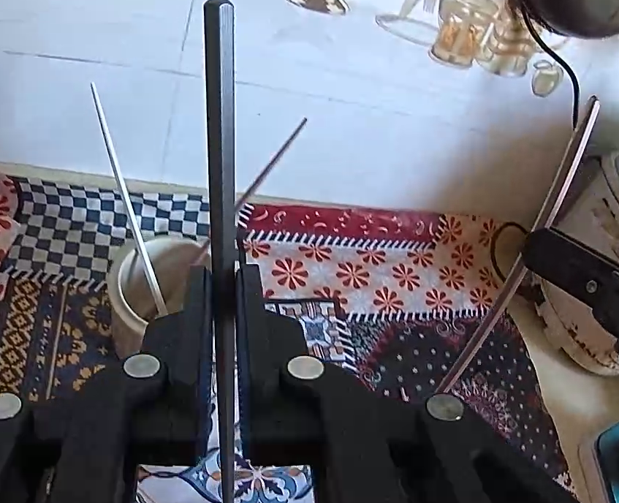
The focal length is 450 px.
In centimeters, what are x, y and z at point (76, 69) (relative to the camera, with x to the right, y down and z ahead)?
(-19.4, -14.9, 31.7)

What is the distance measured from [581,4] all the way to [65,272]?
1.736ft

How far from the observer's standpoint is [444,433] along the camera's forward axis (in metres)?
0.07

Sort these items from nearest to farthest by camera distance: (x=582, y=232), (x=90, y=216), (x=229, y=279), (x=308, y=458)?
(x=308, y=458), (x=229, y=279), (x=90, y=216), (x=582, y=232)

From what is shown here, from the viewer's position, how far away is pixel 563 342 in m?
0.52

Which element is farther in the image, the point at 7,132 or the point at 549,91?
the point at 549,91

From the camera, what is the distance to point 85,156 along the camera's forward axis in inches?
15.25

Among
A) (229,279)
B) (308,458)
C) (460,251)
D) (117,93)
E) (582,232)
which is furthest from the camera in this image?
(460,251)

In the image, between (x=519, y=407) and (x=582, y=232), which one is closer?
(x=519, y=407)

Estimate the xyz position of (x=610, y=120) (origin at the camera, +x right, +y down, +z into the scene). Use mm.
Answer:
(426, -149, 501)

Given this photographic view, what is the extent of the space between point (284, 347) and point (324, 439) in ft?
0.08

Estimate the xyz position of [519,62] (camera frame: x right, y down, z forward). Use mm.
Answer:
(228, -181, 402)

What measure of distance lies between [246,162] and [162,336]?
0.36 metres

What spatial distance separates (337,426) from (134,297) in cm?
28.5

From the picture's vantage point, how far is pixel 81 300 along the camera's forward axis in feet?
1.20

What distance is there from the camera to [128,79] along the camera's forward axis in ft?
1.10

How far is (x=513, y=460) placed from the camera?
6.3 cm

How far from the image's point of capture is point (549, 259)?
17.2cm

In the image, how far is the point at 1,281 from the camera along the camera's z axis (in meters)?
0.34

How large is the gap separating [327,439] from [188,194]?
39.5 centimetres

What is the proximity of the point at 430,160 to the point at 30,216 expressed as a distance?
17.09 inches

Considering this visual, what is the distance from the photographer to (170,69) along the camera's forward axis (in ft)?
1.11

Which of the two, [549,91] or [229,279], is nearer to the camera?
[229,279]
